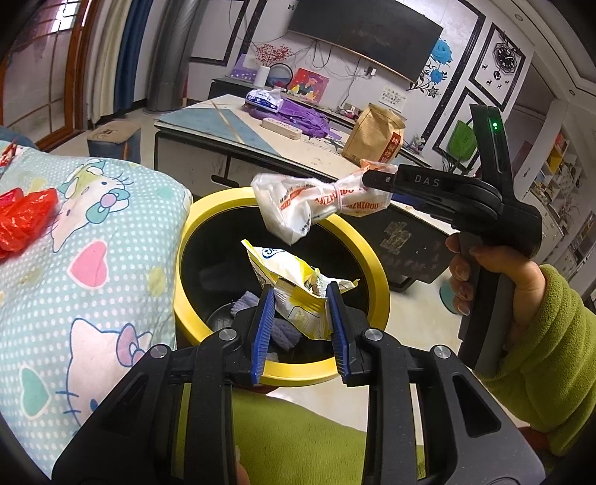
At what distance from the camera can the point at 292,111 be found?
3.066 ft

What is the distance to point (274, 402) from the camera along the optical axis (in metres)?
0.218

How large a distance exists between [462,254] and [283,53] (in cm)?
210.9

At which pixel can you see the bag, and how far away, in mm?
(317, 205), 223 mm

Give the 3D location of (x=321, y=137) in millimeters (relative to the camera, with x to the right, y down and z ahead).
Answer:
(104, -443, 939)

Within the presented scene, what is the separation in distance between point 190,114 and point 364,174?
793 millimetres

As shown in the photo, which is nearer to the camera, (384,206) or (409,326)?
(384,206)

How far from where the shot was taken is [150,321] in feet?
0.400

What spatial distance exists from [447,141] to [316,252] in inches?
90.43

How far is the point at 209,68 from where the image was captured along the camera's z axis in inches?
66.78

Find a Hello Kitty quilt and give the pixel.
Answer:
(86, 261)

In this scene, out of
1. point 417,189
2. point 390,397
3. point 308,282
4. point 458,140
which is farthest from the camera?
point 458,140

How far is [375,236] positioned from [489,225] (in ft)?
2.268

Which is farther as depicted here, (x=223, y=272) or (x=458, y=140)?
(x=458, y=140)

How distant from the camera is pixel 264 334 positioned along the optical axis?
0.086 metres

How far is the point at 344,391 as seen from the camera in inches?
24.22

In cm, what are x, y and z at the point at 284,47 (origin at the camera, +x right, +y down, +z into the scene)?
(-11.8, -169.9, 152.8)

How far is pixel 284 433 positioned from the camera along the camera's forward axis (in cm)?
16.8

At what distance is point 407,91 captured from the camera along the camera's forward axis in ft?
5.300
